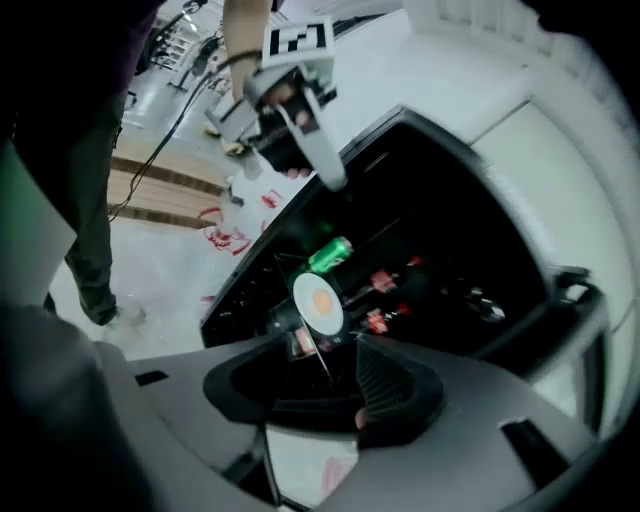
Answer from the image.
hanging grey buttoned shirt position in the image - no hanging grey buttoned shirt visible
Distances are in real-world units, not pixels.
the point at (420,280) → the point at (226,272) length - 598mm
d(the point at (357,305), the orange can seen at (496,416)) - orange can not found
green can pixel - (330,253)
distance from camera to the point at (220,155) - 1179mm
